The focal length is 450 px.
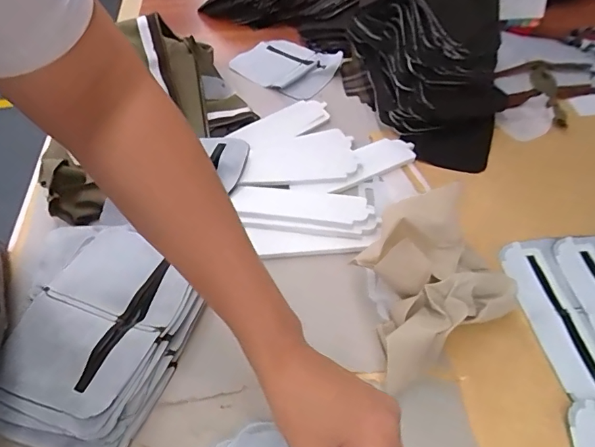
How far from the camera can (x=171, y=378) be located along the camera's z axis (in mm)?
426

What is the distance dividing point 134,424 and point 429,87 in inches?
20.32

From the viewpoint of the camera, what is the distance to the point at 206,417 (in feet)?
1.32

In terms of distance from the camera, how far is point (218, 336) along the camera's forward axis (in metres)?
0.44

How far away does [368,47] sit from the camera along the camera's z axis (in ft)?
2.15

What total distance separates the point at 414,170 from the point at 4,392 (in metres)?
0.52

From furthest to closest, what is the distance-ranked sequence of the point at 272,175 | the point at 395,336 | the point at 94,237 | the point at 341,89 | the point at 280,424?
the point at 341,89, the point at 272,175, the point at 94,237, the point at 395,336, the point at 280,424

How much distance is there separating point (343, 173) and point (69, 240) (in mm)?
339

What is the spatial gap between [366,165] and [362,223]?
0.362ft

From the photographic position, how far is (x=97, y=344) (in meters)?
0.43

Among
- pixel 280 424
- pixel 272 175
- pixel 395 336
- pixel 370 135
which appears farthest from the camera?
pixel 370 135

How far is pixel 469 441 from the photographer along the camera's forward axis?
0.39 meters

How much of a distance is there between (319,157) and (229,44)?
372mm

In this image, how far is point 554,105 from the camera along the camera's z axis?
64.9cm

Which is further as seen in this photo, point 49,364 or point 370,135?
point 370,135

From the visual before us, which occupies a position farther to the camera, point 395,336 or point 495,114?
point 495,114

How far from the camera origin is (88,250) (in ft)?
1.66

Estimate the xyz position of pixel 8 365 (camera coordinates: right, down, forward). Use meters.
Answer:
(-0.269, 0.132, 0.418)

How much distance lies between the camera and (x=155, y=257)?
1.655 ft

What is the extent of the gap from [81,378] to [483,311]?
37.5cm

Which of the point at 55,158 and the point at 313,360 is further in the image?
the point at 55,158

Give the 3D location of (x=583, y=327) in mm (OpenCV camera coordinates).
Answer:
(288, 105, 453)

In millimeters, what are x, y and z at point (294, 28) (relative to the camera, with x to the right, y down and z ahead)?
(-6, -353, 815)
